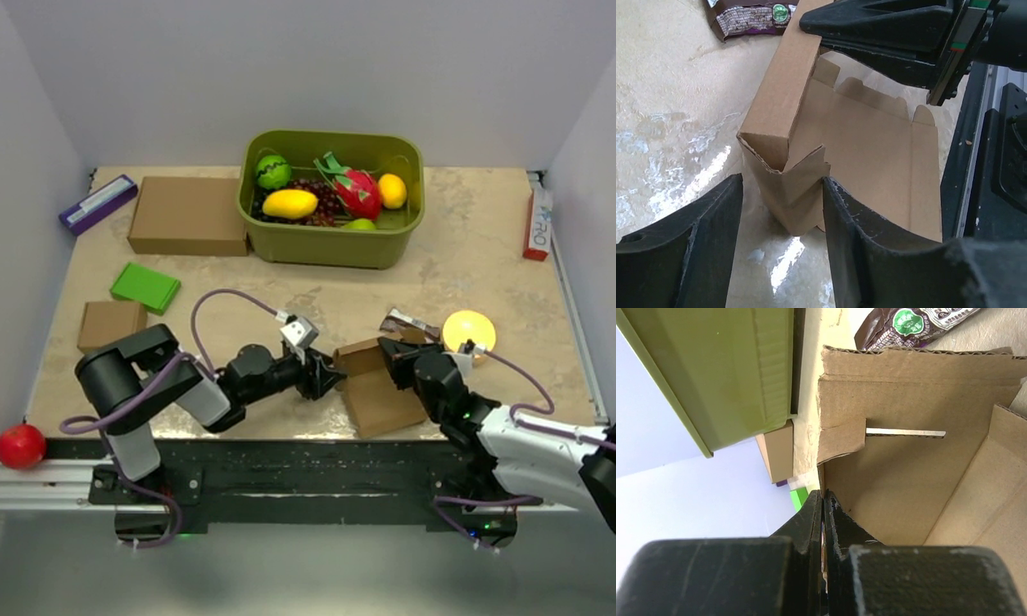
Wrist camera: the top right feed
1. How far ahead of your fingertips is the paper box at column 866, row 155, counting only the way the gripper faces?
That'd be 68 millimetres.
2. How far must I translate sideways so my jaws align with the paper box at column 866, row 155?
67 millimetres to the right, roughly.
